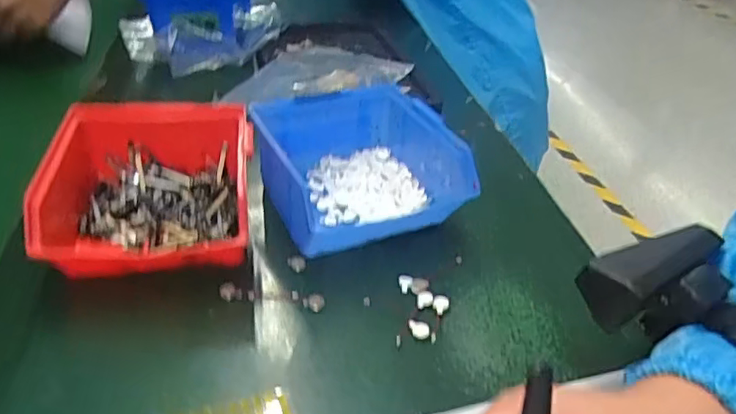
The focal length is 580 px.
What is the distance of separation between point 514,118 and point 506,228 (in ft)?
1.646

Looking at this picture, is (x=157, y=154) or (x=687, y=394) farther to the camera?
(x=157, y=154)

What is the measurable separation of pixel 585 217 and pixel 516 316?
1314 millimetres

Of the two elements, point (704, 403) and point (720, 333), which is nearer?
point (704, 403)

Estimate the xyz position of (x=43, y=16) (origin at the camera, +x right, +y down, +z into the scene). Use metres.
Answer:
(-0.336, -0.197, 0.597)

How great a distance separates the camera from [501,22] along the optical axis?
82.0 cm

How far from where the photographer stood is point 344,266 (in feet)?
1.255

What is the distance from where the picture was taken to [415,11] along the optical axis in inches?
30.87

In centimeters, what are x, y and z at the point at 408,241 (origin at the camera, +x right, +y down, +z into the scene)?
(2.8, 2.4, 40.3)

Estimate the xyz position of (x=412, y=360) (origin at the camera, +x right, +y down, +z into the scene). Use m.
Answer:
(0.024, 0.085, 0.320)

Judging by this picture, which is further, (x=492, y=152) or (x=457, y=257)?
(x=492, y=152)

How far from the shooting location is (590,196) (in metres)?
1.578

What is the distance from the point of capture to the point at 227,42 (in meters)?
0.621

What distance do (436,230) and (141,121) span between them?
8.84 inches

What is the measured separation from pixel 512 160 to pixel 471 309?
0.612 feet

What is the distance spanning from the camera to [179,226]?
0.383 m

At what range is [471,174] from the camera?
0.381 m

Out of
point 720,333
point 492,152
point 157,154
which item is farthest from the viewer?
point 492,152

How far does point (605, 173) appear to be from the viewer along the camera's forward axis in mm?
2140

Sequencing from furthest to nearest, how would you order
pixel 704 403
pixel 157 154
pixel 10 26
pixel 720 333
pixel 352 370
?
pixel 10 26, pixel 157 154, pixel 352 370, pixel 720 333, pixel 704 403

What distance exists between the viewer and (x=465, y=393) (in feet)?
0.996

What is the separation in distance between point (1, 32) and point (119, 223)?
1.192ft

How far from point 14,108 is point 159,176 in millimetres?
511
